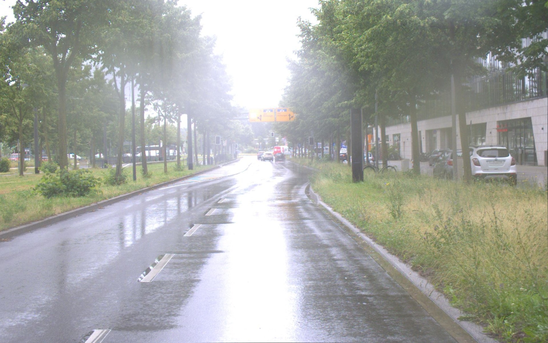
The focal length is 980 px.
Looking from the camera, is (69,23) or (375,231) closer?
(375,231)

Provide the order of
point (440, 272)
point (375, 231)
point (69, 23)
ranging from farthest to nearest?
point (69, 23) > point (375, 231) > point (440, 272)

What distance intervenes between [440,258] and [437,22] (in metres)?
16.5

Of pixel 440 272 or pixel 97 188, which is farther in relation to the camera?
pixel 97 188

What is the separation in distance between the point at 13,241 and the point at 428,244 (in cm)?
724

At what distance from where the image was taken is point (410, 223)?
49.5ft

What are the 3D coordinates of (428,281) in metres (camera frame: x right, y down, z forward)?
(1.72, 1.24, 10.75)

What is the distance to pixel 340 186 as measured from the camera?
107 feet

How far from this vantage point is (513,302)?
829 cm

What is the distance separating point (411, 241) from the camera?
45.3 ft

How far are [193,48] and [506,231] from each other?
38.5 meters

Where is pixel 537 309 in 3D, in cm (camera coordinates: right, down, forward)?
(212, 112, 780)

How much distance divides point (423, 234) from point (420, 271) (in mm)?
1554

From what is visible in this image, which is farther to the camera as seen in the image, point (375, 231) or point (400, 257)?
point (375, 231)

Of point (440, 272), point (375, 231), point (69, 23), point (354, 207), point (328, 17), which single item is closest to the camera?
point (440, 272)

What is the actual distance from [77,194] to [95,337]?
21.0 m

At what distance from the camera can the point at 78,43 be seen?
92.8 ft

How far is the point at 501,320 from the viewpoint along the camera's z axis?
25.7ft

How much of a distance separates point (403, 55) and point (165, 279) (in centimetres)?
1773

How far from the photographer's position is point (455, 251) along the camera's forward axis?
10900 mm

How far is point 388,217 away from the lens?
1686 centimetres

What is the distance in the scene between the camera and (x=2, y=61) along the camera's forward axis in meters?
58.1

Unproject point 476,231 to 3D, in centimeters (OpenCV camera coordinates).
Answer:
(237, 73, 1134)
